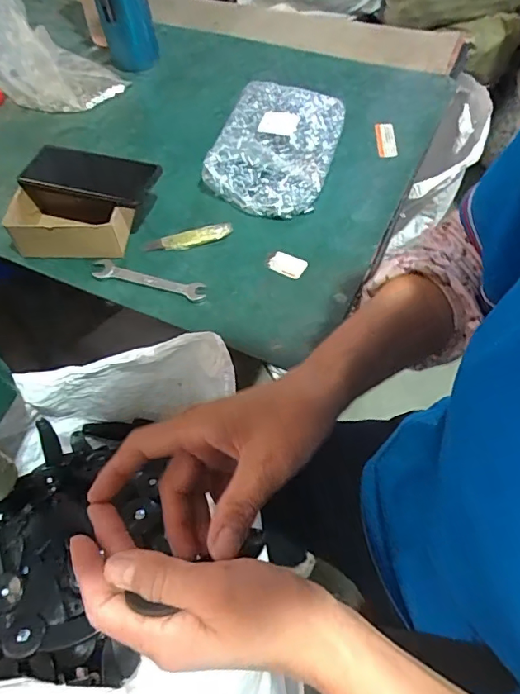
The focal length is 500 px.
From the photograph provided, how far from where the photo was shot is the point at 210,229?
61.7cm

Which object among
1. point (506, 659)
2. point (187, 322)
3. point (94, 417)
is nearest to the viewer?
point (506, 659)

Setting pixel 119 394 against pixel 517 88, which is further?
pixel 517 88

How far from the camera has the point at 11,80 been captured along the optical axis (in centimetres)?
70.7

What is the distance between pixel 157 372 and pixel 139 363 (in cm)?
2.8

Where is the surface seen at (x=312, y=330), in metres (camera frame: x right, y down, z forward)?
(0.058, -0.018, 0.547)

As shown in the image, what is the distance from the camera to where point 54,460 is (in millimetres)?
589

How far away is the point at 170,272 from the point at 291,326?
0.516 ft

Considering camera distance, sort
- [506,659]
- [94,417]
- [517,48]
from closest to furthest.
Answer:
1. [506,659]
2. [94,417]
3. [517,48]

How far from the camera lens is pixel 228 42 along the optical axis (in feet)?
2.894

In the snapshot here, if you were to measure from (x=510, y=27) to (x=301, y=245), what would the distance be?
114.9cm

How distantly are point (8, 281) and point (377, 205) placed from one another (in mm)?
486

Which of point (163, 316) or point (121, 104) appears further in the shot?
point (121, 104)

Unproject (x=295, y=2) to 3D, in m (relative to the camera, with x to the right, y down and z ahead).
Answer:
(0.118, -1.131, 1.635)

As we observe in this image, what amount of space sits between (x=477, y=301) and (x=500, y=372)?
4.24 inches

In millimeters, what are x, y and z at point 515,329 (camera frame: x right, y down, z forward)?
(131, -9, 254)

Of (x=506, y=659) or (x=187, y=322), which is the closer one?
(x=506, y=659)

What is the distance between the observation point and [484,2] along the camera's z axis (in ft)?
4.338

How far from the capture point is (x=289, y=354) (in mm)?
531

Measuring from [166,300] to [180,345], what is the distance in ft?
0.249

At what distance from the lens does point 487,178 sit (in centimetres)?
34.9

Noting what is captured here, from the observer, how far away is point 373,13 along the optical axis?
159.6 cm

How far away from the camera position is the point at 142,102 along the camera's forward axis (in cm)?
80.1
